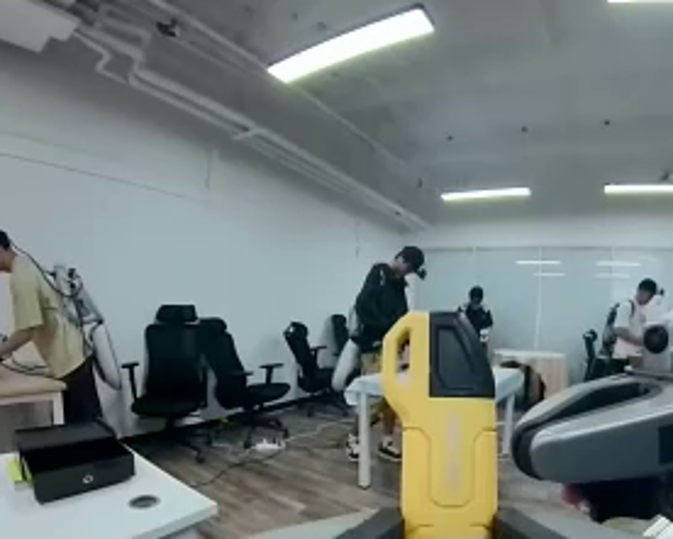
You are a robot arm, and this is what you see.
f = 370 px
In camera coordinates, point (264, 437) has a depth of 316 centimetres.
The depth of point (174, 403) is 268 centimetres.
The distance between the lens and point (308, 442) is 305 centimetres.
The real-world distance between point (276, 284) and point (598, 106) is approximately 420 centimetres.
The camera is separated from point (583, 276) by 461 centimetres.
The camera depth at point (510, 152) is 459 centimetres.
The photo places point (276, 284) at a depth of 428 centimetres.
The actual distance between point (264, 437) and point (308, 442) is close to 41 centimetres.
